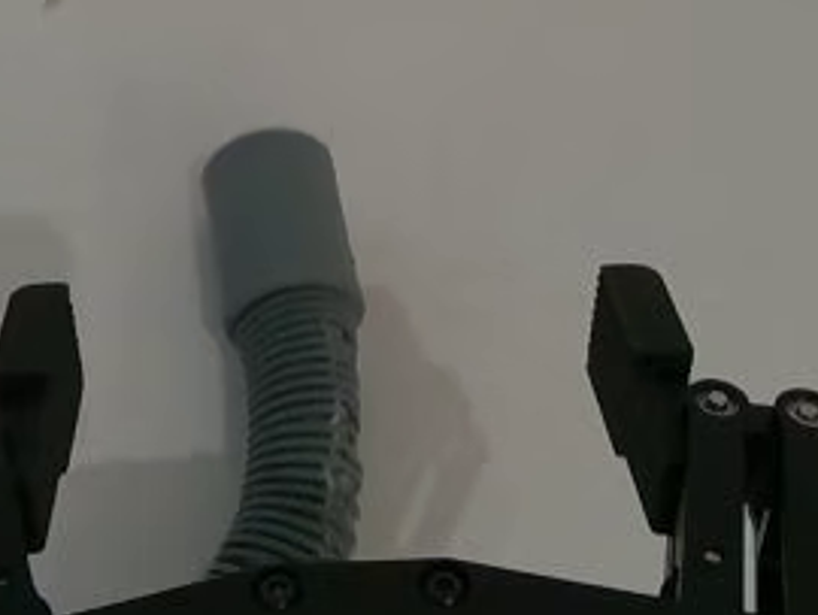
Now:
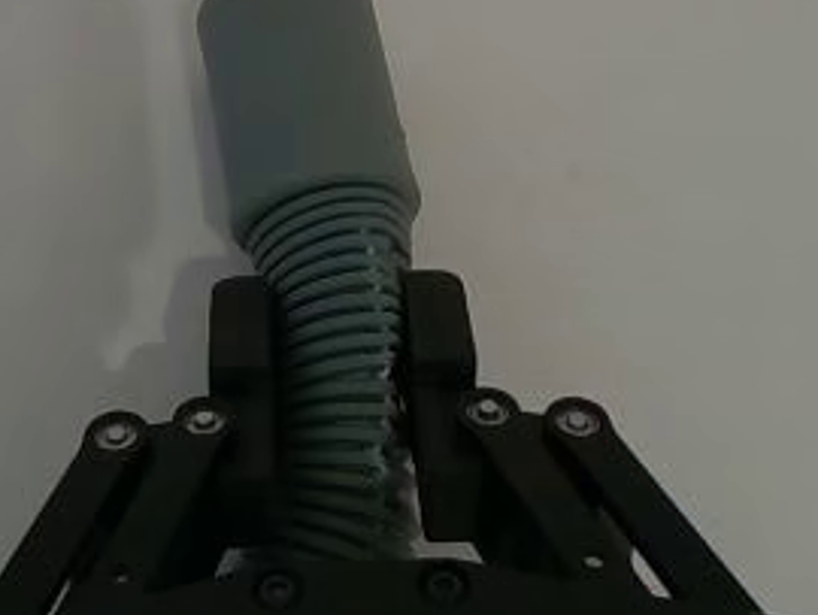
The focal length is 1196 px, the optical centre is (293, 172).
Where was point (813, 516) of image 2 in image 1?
[581, 562]
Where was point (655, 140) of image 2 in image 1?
[489, 283]
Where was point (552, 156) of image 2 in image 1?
[411, 288]
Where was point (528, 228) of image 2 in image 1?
[387, 338]
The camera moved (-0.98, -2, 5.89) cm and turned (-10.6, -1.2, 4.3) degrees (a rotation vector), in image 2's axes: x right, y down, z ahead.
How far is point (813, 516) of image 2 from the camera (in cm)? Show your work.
In image 1: (581, 562)
Lens distortion: small
Without the rotation = (581, 562) rotated by (10.6, 1.2, -4.3) degrees = (615, 308)
Disparity in y = 308 - 516 = -208 px
Pixels from centre = 308 - 172 = 136 px
Depth = (focal length × move down - pixels from centre × move ahead) / disparity = (1196 × (-2) - 136 × 5.89) / (-208) = (-2392 - 801.04) / (-208) = -3193.04 / (-208) = 15.4 cm
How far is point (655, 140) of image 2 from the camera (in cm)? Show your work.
In image 1: (489, 283)
Lens distortion: small
Without the rotation = (489, 283) rotated by (10.6, 1.2, -4.3) degrees = (515, 45)
Disparity in x = 515 - 655 = -140 px
Pixels from centre = 515 - 293 = 222 px
Depth = (focal length × move right - pixels from centre × move ahead) / disparity = (1196 × (-0.98) - 222 × 5.89) / (-140) = (-1172.08 - 1307.58) / (-140) = -2479.66 / (-140) = 17.7 cm
